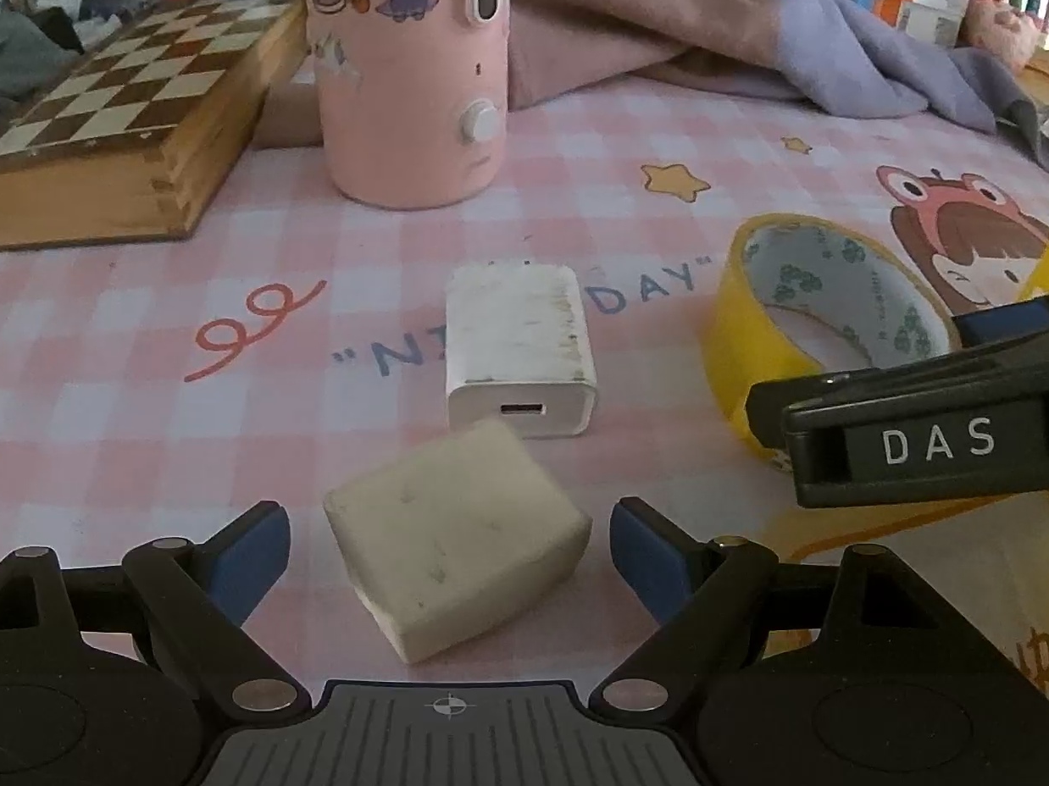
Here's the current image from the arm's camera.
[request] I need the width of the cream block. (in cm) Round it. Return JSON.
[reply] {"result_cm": 5}
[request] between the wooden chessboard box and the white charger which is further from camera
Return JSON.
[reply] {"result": "wooden chessboard box"}
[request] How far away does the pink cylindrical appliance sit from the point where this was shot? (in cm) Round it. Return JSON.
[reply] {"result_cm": 21}
